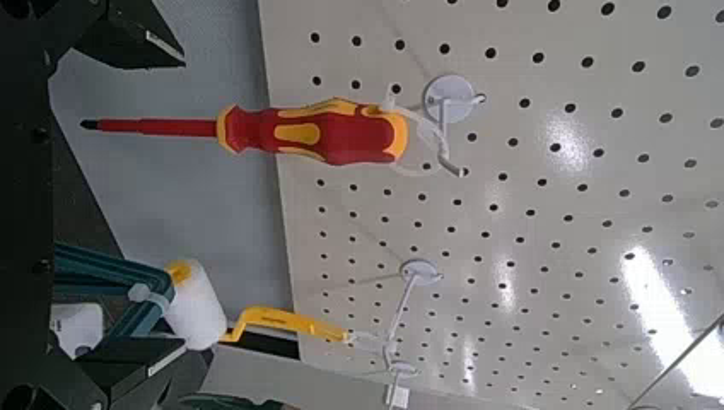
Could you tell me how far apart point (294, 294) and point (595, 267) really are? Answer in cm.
Approximately 29.7 cm.
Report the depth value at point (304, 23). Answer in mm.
I'd estimate 245 mm.
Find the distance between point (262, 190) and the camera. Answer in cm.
Close to 37.9 cm.
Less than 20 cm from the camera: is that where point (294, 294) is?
no
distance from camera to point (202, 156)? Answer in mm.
Roughly 369 mm.
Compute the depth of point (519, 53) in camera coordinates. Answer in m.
Roughly 0.229 m from the viewpoint.
